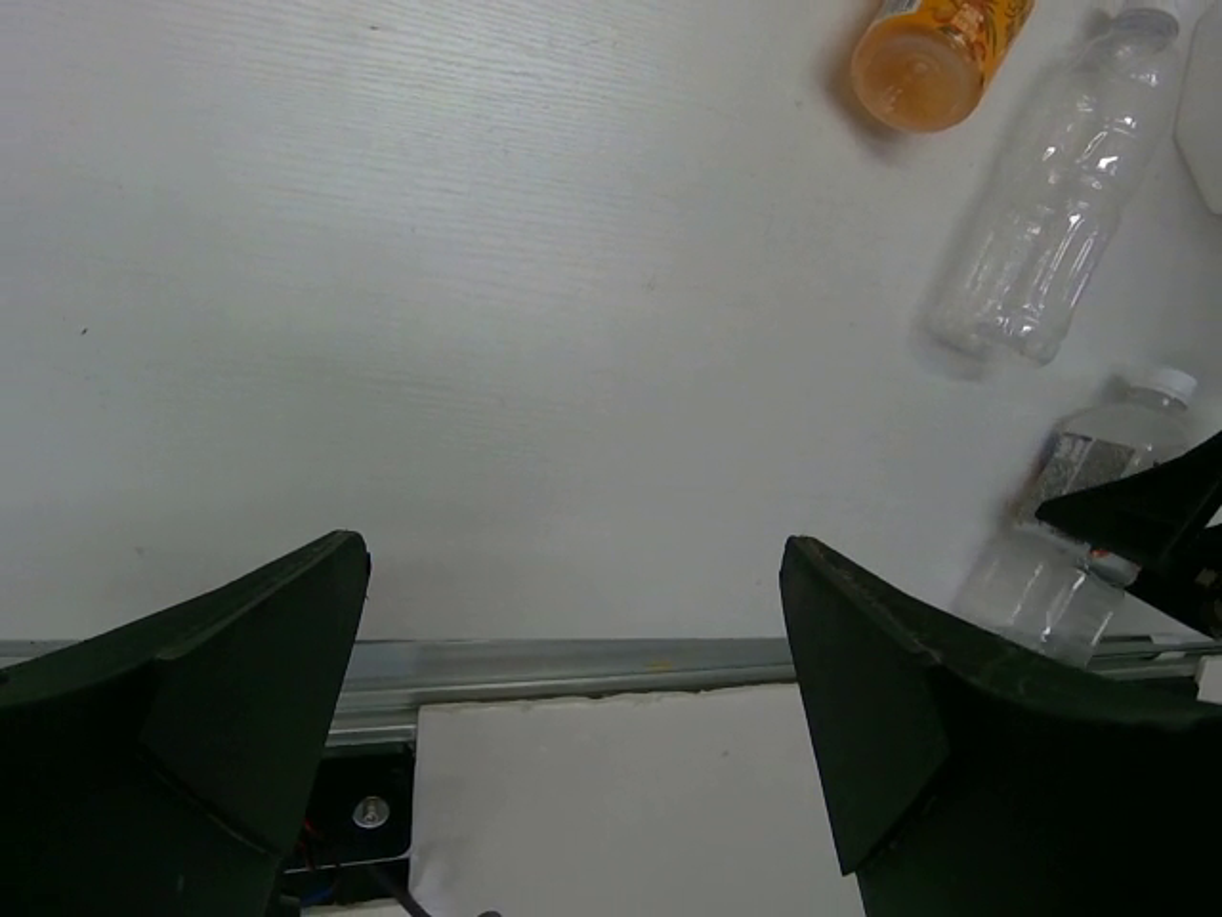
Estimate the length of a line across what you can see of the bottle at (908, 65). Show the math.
Real size ≈ 6.5 cm
Endpoints: (852, 65), (999, 65)
Size in the image = 999 - 852 = 147 px
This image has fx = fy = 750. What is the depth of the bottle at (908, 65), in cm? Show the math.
Depth = focal length × real size / size in the image = 750 × 6.5 / 147 = 33.2 cm
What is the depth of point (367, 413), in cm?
36.7
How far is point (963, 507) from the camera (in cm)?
48.7
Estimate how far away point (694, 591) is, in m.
0.45
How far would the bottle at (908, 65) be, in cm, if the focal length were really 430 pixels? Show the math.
Depth = focal length × real size / size in the image = 430 × 6.5 / 147 = 19.0 cm
